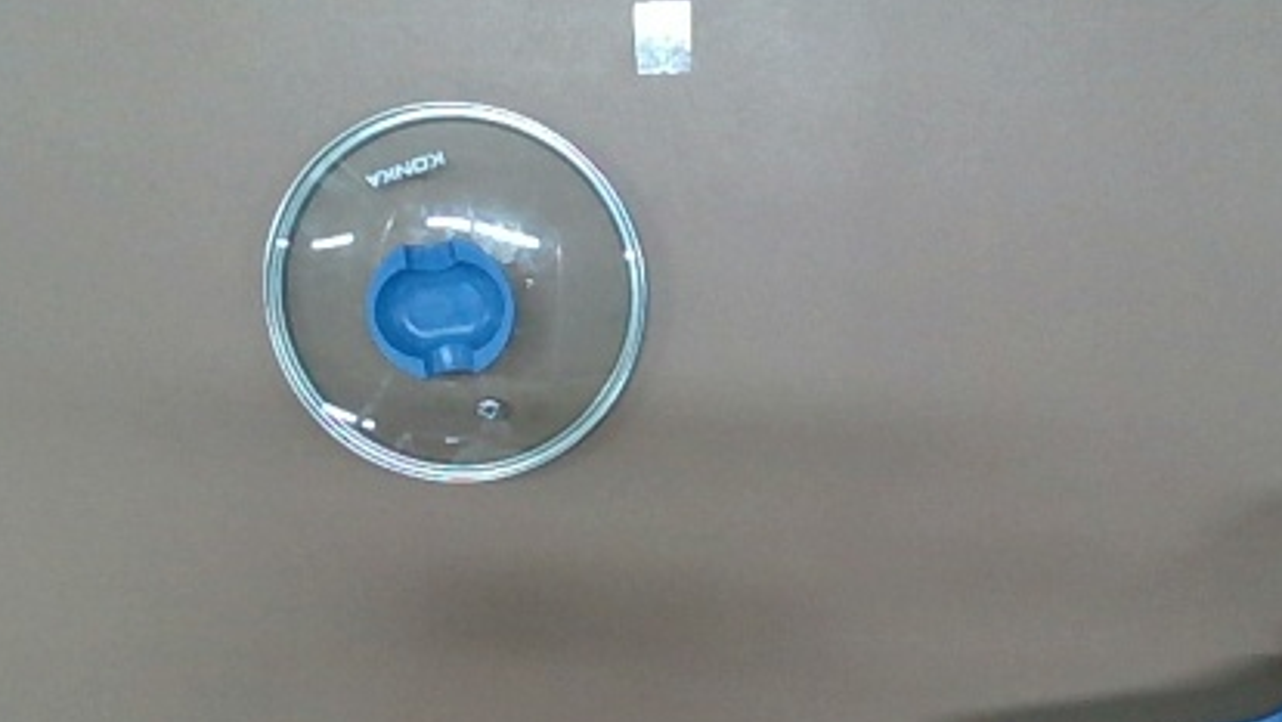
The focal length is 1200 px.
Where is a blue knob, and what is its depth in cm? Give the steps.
Position in the image: (441, 295)
Opposite edges: (366, 318), (514, 299)
Size in pixels = sqrt((514 - 366)^2 + (318 - 299)^2) = 149 px
Actual size ≈ 6.1 cm
Distance from the camera = focal length * actual size / size in pixels = 1200 * 6.1 / 149 = 49.1 cm
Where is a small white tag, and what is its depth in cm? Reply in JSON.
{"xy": [661, 23], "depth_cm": 52.4}
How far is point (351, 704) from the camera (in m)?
0.59
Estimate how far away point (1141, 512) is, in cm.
57.1
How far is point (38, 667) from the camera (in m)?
0.58
